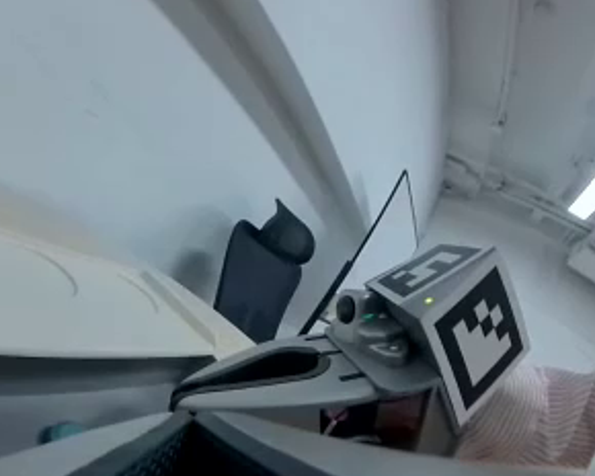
Measured from the camera, the surface at 181,245 is 108 cm away.
Of the surface at 165,265 and the surface at 360,134, the more distant from the viewpoint is the surface at 360,134.
The depth of the surface at 425,210 is 381 cm.
Of the two, the surface at 200,183 and the surface at 446,230, the farther is the surface at 446,230.
The straight-line distance between the surface at 200,183 and the surface at 425,210 is 335 cm.
The distance between the lens and the surface at 433,187 is 377 cm.
